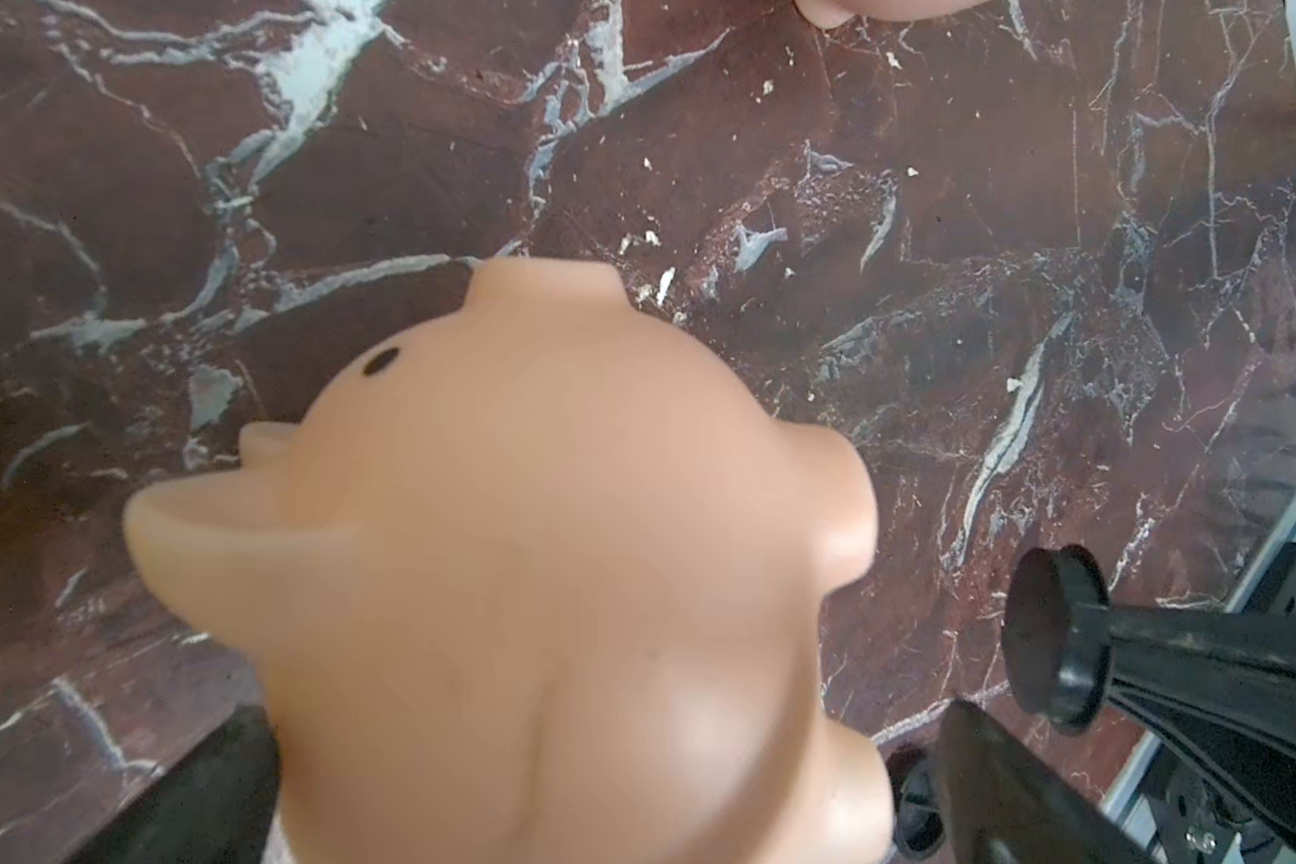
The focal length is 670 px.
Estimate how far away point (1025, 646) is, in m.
0.139
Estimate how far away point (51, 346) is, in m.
0.141
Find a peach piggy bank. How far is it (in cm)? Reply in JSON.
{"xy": [516, 568], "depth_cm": 8.8}
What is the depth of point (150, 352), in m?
0.149
